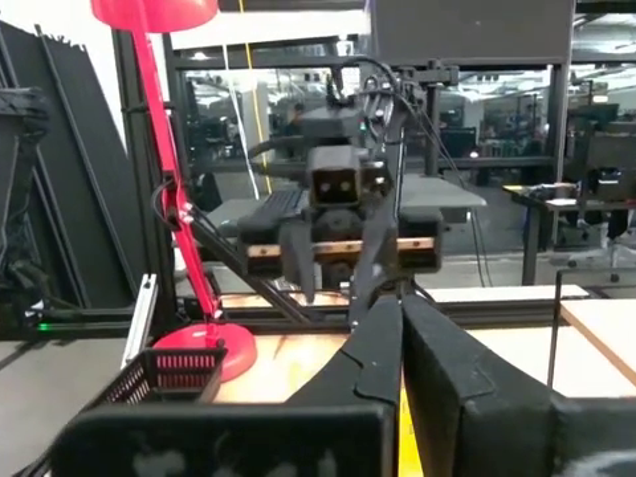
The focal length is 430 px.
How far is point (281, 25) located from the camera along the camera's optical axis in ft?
11.25

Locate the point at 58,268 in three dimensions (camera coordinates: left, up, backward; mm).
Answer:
(1539, -178, -2725)

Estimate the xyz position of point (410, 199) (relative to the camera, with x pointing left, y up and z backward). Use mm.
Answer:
(-262, 110, -1192)

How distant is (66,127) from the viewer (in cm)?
279.4

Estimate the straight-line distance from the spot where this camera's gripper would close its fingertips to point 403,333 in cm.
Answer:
2.5

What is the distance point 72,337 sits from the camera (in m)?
0.78

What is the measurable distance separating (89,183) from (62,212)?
29.2 centimetres

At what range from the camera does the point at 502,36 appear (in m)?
3.31

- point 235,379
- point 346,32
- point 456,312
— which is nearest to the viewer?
point 235,379

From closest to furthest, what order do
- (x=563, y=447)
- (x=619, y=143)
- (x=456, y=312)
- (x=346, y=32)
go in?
(x=563, y=447)
(x=456, y=312)
(x=619, y=143)
(x=346, y=32)

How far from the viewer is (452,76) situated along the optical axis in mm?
1426

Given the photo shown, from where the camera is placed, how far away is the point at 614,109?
3277mm

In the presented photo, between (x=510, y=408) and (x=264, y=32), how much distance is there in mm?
3827

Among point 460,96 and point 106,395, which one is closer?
point 106,395

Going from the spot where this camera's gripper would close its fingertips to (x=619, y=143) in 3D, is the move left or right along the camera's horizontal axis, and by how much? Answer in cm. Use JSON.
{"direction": "right", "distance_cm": 159.0}

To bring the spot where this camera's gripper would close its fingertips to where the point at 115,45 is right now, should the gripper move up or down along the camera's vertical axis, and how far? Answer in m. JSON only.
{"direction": "up", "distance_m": 0.289}

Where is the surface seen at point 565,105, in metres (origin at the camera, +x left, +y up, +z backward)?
(-1.993, 1.076, -3.259)

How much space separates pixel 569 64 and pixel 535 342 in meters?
3.48

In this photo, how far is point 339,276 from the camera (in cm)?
37.2

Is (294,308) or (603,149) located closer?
(294,308)

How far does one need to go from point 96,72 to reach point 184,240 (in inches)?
122.16

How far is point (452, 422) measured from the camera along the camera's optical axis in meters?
0.06

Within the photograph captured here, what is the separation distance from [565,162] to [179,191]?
12.022ft

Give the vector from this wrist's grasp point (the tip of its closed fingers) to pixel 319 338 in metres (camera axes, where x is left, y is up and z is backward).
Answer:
(0.017, -0.144, -0.595)

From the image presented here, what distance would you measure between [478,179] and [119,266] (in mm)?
2837

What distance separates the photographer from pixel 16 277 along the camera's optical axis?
0.75 meters

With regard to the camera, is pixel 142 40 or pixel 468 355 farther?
pixel 142 40
